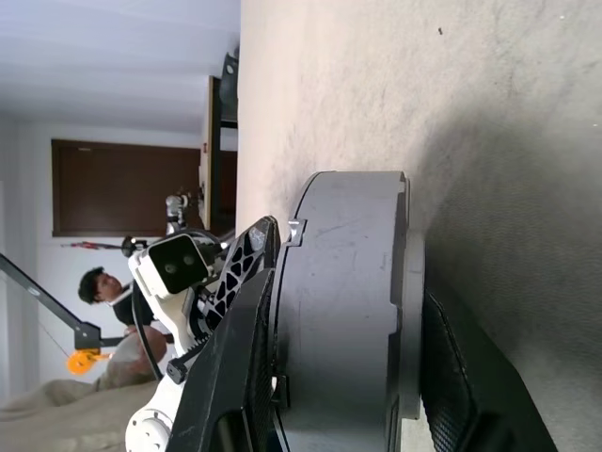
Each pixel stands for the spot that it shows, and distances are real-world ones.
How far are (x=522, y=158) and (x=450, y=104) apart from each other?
0.040m

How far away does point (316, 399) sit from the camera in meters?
0.075

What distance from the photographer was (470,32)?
0.116 m

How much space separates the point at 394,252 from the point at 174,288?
222 mm

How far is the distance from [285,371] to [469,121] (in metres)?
0.093

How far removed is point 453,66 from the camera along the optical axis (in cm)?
12.4

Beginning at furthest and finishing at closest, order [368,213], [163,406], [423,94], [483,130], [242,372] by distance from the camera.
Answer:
1. [163,406]
2. [423,94]
3. [483,130]
4. [368,213]
5. [242,372]

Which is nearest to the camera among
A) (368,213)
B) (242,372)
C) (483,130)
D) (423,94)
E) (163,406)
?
(242,372)

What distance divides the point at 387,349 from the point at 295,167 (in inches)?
10.39

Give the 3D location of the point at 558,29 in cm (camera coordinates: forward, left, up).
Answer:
(8.7, -6.3, 4.7)

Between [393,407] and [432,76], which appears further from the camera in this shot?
[432,76]

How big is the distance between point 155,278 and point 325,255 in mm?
218

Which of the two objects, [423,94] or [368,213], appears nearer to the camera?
[368,213]

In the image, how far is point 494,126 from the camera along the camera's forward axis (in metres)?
0.105

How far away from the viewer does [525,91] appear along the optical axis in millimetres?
95

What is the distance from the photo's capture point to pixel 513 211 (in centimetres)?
9.4

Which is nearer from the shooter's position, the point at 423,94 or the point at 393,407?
the point at 393,407

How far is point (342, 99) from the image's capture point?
22.0 cm

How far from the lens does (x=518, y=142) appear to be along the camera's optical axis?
9.6 centimetres

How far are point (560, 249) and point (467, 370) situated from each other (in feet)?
0.129

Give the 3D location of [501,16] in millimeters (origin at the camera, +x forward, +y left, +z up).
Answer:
(104, -59, 59)

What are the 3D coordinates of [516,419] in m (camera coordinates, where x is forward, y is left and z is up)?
(0.058, -0.035, -0.031)

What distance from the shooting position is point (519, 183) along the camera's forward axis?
0.093 m
